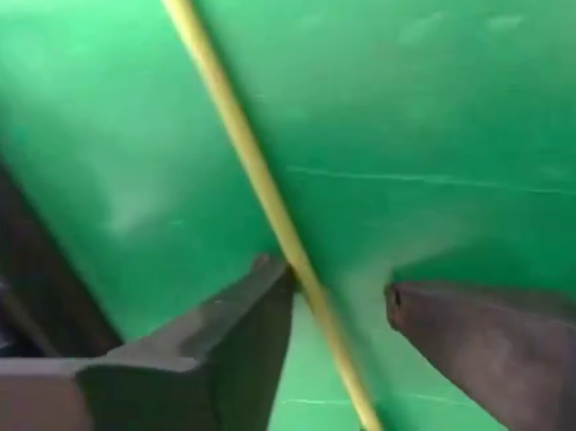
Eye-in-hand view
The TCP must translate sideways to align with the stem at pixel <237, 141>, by 1.3 in to the left.
